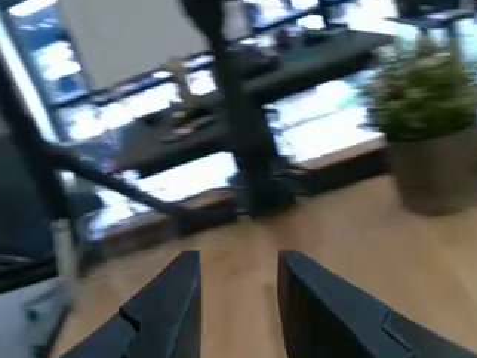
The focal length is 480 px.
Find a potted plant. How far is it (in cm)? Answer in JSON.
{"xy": [424, 92], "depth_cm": 59.2}
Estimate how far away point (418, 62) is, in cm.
60.6
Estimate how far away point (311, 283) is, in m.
0.086
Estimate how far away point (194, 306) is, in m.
0.080
